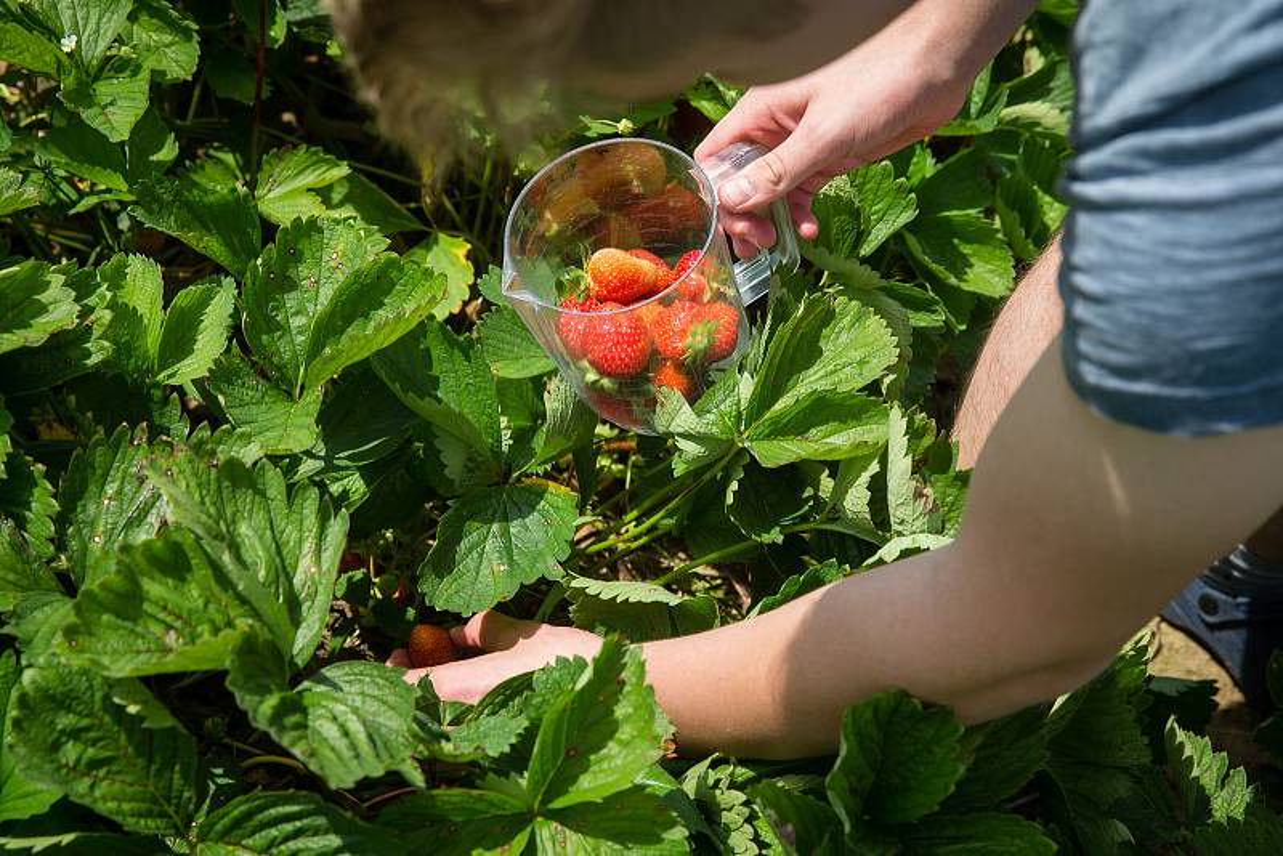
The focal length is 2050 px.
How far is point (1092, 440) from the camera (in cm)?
71.5
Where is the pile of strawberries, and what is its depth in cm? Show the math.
Position in the image: (647, 326)
Edge pixels: (558, 323), (738, 329)
Size in the image = sqrt((738 - 558)^2 + (329 - 323)^2) = 180 px
Actual size: about 8.9 cm
Distance = focal length * actual size / size in the image = 2050 * 8.9 / 180 = 101.4 cm
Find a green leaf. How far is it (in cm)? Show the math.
Position in the image: (263, 542)
Edge pixels: (190, 459), (327, 616)
Size in the image = sqrt((327 - 190)^2 + (616 - 459)^2) = 208 px
Actual size: about 8.7 cm
Distance = focal length * actual size / size in the image = 2050 * 8.7 / 208 = 85.7 cm
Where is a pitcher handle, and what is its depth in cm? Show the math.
Position in the image: (778, 214)
Edge pixels: (735, 143), (768, 290)
Size in the image = sqrt((768 - 735)^2 + (290 - 143)^2) = 151 px
Actual size: about 7.8 cm
Distance = focal length * actual size / size in the image = 2050 * 7.8 / 151 = 105.9 cm
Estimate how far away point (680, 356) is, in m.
1.016
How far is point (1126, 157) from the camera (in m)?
0.681
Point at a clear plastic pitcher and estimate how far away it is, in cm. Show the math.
Position in the image: (648, 310)
Edge pixels: (613, 140), (651, 432)
Size in the image = sqrt((651 - 613)^2 + (432 - 140)^2) = 294 px
Actual size: about 15.0 cm
Distance = focal length * actual size / size in the image = 2050 * 15.0 / 294 = 104.6 cm
